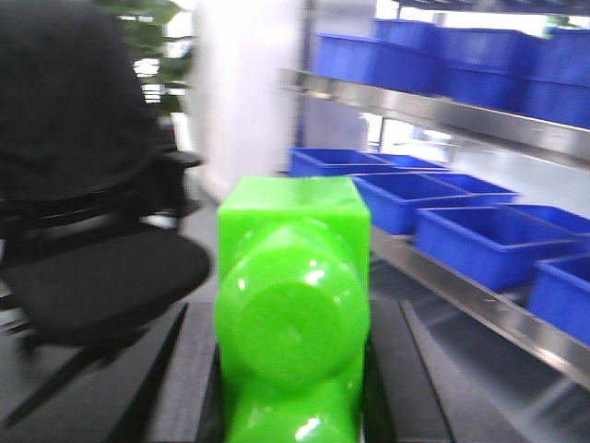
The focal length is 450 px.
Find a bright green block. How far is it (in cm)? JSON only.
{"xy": [291, 309], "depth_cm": 8.1}
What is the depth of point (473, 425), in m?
0.07
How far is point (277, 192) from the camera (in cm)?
10.5
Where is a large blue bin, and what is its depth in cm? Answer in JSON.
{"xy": [492, 245], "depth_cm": 140.3}
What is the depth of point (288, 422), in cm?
8.3
